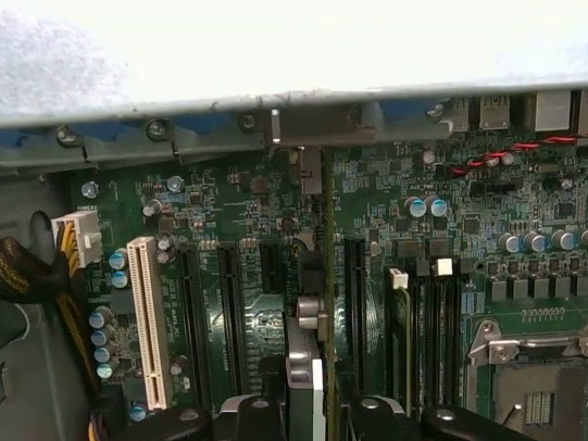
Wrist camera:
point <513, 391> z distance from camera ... 22.4 cm
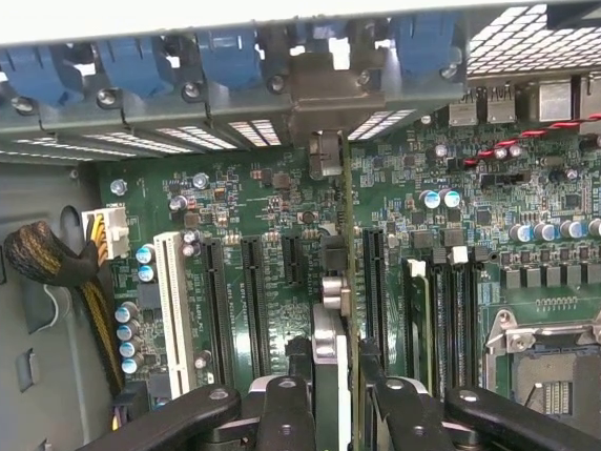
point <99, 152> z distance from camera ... 16.5 cm
